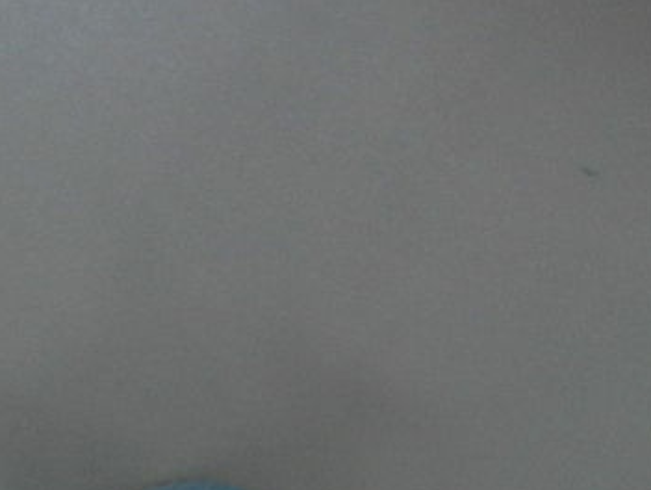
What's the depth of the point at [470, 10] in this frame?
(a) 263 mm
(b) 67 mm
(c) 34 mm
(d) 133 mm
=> (a) 263 mm
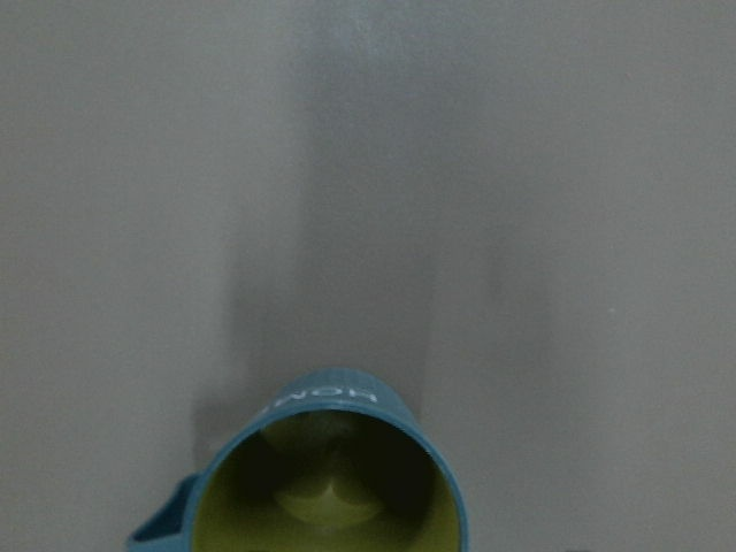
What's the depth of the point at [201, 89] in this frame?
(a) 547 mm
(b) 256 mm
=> (b) 256 mm
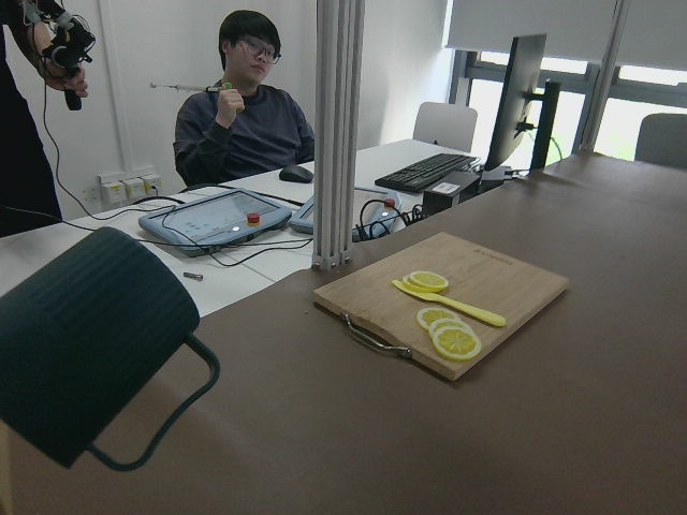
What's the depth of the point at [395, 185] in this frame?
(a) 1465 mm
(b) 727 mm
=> (a) 1465 mm
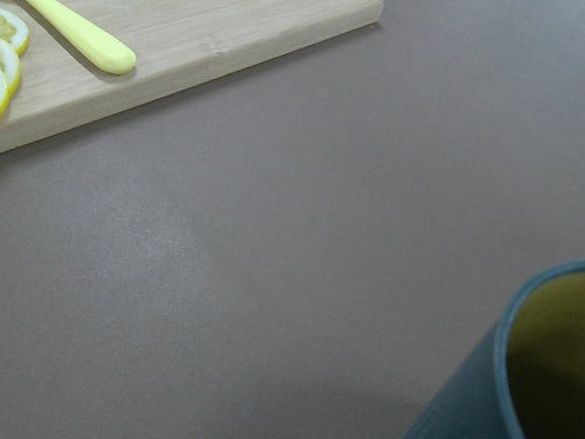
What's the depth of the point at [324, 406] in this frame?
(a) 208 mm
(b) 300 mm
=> (a) 208 mm
